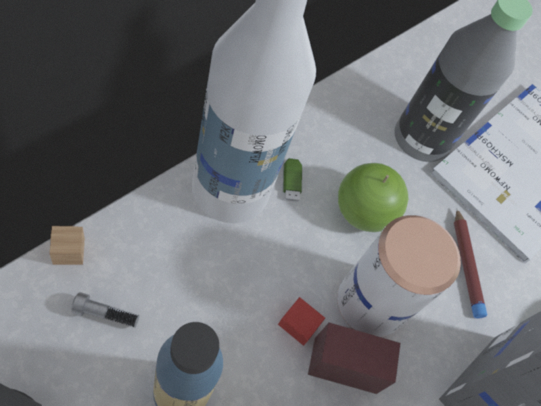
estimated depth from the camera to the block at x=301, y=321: 54.9cm
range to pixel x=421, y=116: 62.9cm
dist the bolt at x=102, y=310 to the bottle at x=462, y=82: 37.0cm
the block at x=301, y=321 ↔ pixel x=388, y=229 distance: 12.0cm
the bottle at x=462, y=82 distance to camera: 56.8cm
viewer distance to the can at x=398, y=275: 47.0cm
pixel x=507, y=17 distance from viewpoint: 51.7cm
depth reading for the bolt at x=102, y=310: 52.5cm
